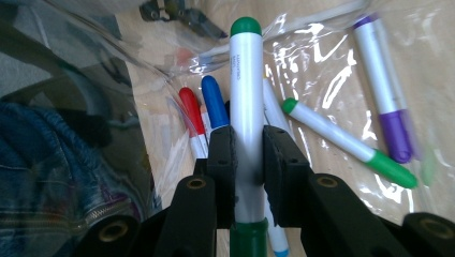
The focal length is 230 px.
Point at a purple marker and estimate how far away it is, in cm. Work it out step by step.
Position in the image: (368, 29)
Edges: (365, 17), (407, 162)
Span in the image = √((407 - 365)² + (162 - 17)²) = 151 px
True span ≈ 13.1 cm
Depth = focal length · true span / span in the image = 230 · 13.1 / 151 = 20.0 cm
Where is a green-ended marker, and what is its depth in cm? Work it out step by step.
Position in the image: (373, 157)
Edges: (285, 100), (415, 185)
Span in the image = √((415 - 285)² + (185 - 100)²) = 155 px
True span ≈ 13.5 cm
Depth = focal length · true span / span in the image = 230 · 13.5 / 155 = 20.0 cm
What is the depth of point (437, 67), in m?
0.21
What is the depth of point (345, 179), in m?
0.22
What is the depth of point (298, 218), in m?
0.08
